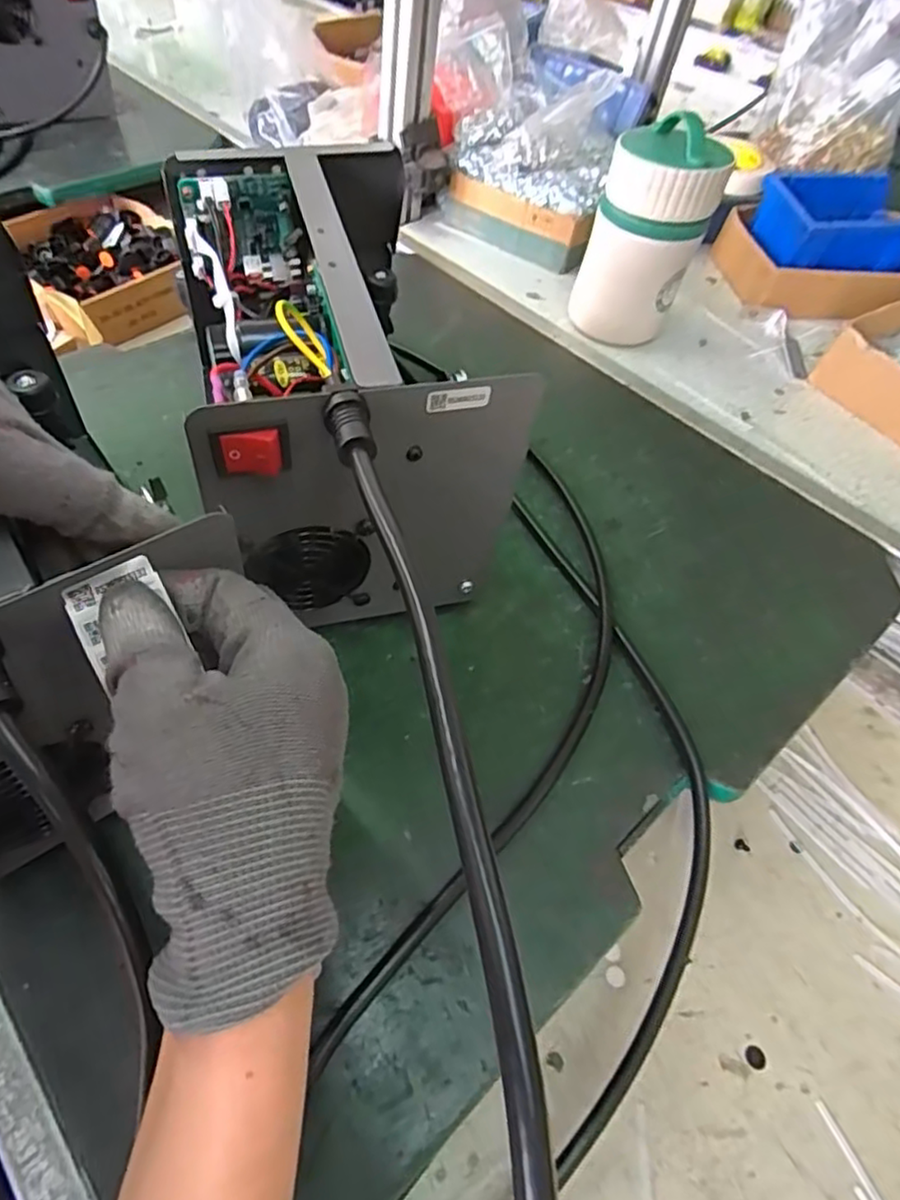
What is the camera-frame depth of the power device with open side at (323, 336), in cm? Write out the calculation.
Edges: (347, 146), (347, 623)
Actual size across the line of sight ≈ 29.8 cm
Apparent size = 623 − 146 = 477 px
Focal length ≈ 640 px
Distance from the camera = focal length × actual size ÷ apparent size = 640 × 29.8 ÷ 477 = 40.0 cm
